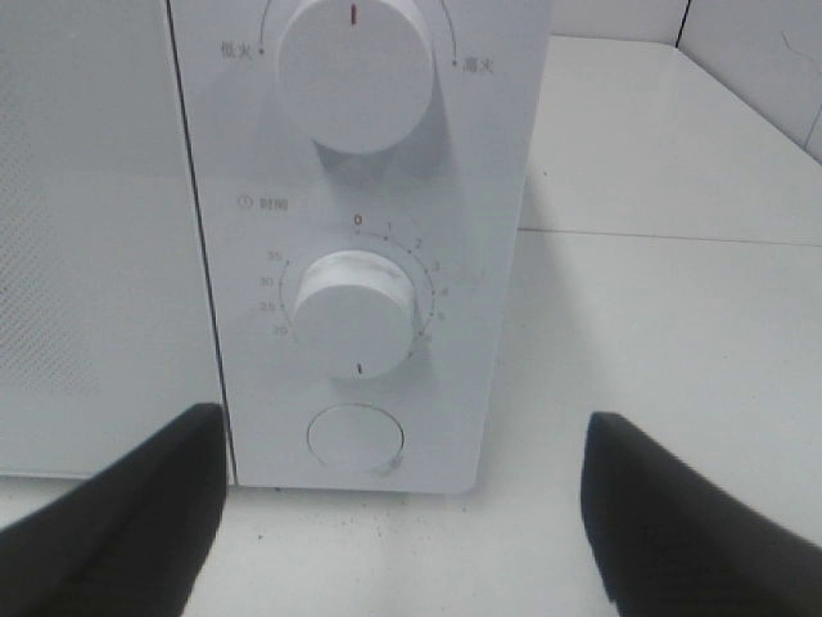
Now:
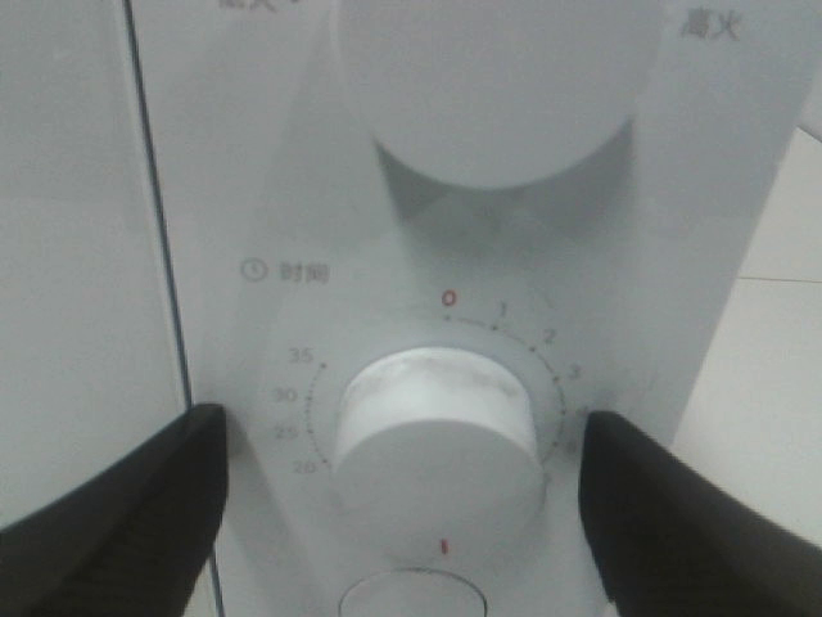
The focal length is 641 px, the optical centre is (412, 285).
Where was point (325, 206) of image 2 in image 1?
[283, 165]
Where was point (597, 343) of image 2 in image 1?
[447, 248]
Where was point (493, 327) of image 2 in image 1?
[385, 237]
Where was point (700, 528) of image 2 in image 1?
on the gripper
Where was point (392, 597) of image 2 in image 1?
[341, 426]
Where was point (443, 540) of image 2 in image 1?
[359, 364]
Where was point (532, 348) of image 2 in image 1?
[409, 251]
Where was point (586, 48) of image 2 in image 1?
[396, 83]
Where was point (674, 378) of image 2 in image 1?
[497, 270]
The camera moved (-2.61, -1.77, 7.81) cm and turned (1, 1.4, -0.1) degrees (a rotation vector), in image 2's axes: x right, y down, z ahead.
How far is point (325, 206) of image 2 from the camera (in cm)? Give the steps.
Same point in image 1: (283, 165)
Lens distortion: small
Without the rotation = (283, 165) rotated by (-1, -1.4, 0.1) degrees = (267, 176)
Parallax in x = 267 − 325 = -58 px
Pixels from centre = 267 − 412 = -145 px
Depth = (focal length × move right − pixels from centre × move ahead) ÷ parallax = (641 × (-2.61) − (-145) × 7.81) ÷ (-58) = (-1673.01 − (-1132.45)) ÷ (-58) = -540.56 ÷ (-58) = 9.3 cm
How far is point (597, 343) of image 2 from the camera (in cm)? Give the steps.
Same point in image 1: (447, 248)
Lens distortion: small
Without the rotation = (447, 248) rotated by (-1, -1.4, 0.1) degrees = (431, 259)
Parallax in x = 431 − 597 = -166 px
Pixels from centre = 431 − 412 = 19 px
Depth = (focal length × move right − pixels from centre × move ahead) ÷ parallax = (641 × (-2.61) − 19 × 7.81) ÷ (-166) = (-1673.01 − 148.39) ÷ (-166) = -1821.4 ÷ (-166) = 11.0 cm
